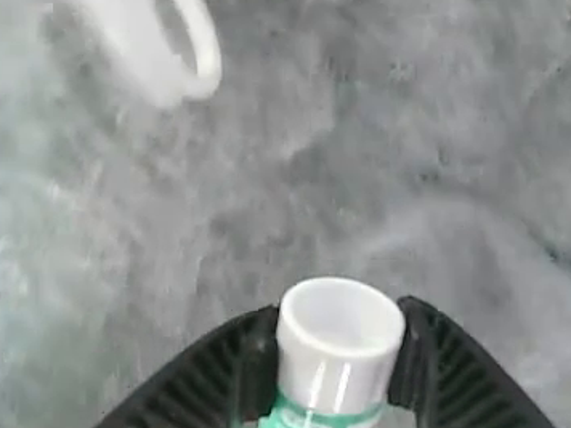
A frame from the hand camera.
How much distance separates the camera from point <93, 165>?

I'd say 23.6cm.

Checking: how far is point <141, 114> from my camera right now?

22.7cm, roughly.

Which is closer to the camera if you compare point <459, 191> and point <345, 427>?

Point <345, 427>, by the look of it.

